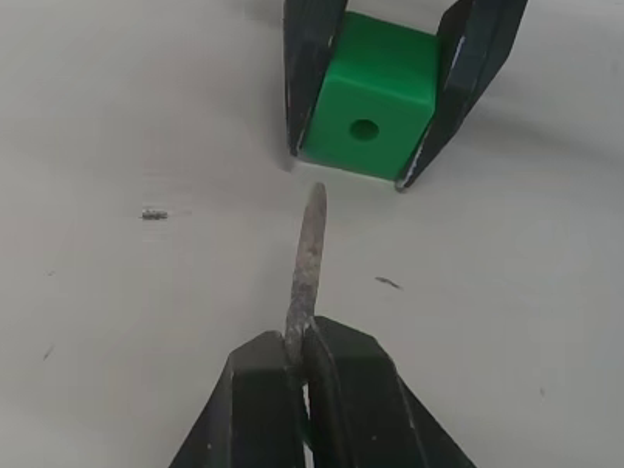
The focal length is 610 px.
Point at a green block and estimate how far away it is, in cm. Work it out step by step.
Location: (373, 112)
Opposite edges: (355, 171), (399, 27)
Size in pixels = sqrt((399 - 355)**2 + (171 - 27)**2) = 151 px
Actual size ~ 4.0 cm
Distance from the camera = focal length * actual size / size in pixels = 610 * 4.0 / 151 = 16.2 cm
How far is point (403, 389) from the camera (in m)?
0.07
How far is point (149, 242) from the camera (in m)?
0.16
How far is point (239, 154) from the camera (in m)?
0.18
